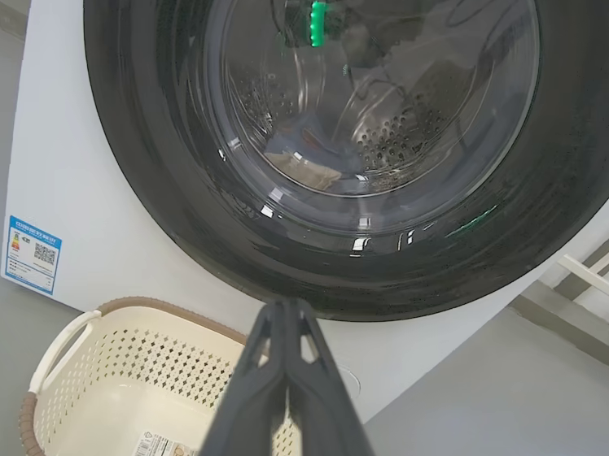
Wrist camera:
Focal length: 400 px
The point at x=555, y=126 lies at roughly thirty-four centimetres from the camera.
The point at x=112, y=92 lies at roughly thirty-five centimetres from the camera.
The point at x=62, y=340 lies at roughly thirty-six centimetres from the camera.
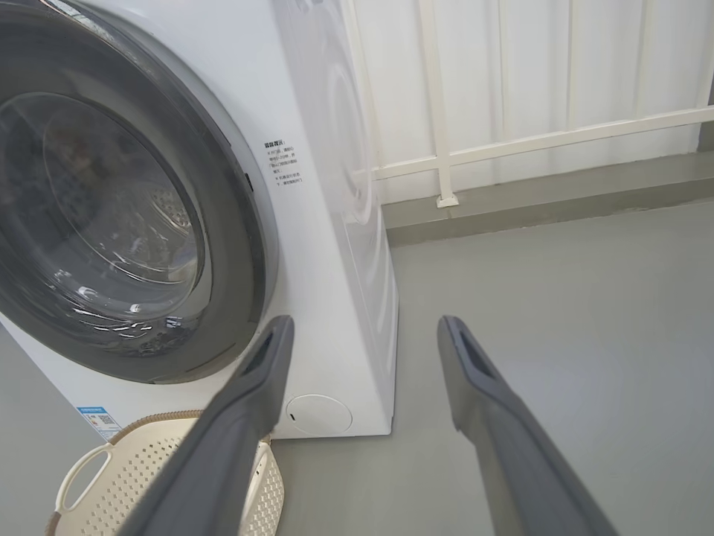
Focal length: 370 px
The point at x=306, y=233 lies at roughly forty-one centimetres from the camera.
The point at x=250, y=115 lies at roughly thirty-five centimetres from the camera.
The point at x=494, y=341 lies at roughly seventy-four centimetres from the camera.
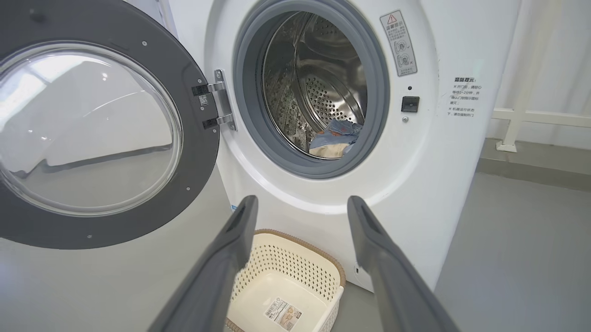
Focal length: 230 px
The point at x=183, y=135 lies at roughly forty-seven centimetres from the camera.
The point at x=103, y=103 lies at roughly thirty-six centimetres from the camera.
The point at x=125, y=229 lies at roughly forty-five centimetres from the camera.
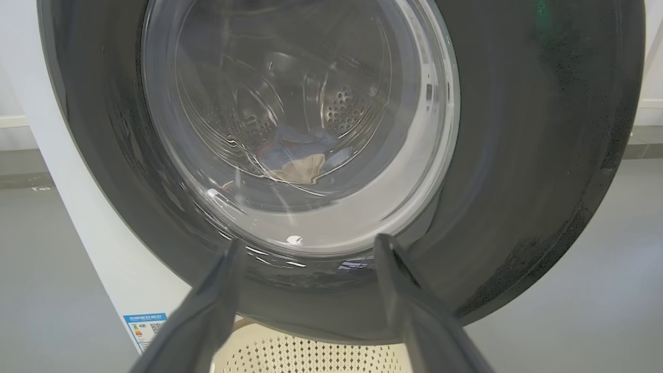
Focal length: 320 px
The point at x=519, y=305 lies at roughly sixty-eight centimetres from the camera.
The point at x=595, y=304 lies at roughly sixty-nine centimetres from the camera.
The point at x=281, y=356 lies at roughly fifty-two centimetres from the camera.
